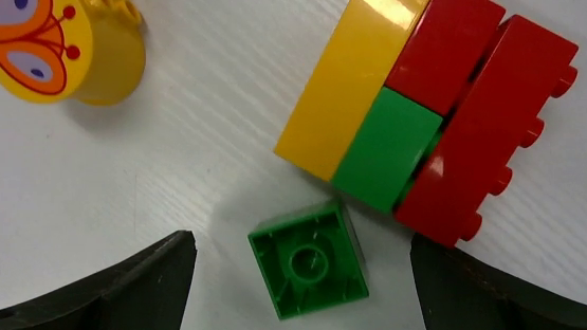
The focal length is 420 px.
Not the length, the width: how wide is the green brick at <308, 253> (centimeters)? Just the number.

3.2

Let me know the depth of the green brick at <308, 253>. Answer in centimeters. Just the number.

14.0

